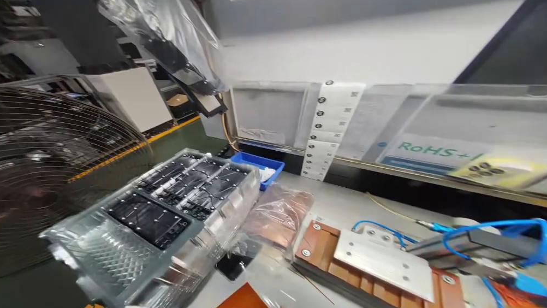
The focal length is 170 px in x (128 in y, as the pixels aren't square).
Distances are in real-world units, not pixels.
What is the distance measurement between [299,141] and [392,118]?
256 millimetres

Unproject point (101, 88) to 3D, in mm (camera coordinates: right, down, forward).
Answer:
(-1794, -926, 1499)

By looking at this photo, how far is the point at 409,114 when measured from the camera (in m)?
0.481

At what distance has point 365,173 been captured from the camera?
1.607m

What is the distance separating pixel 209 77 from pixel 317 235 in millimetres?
607

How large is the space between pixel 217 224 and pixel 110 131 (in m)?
2.351

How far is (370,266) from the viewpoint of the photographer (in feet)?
1.399

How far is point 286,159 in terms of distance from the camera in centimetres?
225.6

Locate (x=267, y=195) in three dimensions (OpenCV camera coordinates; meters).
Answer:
(-0.027, 0.206, 0.643)

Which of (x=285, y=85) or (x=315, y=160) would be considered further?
(x=315, y=160)

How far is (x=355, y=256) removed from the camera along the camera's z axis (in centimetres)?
43.9

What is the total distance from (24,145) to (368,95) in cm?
294.3

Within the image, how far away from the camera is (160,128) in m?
2.395

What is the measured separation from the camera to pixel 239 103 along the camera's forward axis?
24.48 inches

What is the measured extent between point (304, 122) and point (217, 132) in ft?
1.354

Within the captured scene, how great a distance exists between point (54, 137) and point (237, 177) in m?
2.417

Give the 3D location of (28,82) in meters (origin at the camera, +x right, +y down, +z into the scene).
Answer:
(-2.623, -1.041, 1.355)

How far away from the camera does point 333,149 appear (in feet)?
2.046

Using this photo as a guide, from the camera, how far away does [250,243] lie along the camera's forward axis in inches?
19.62
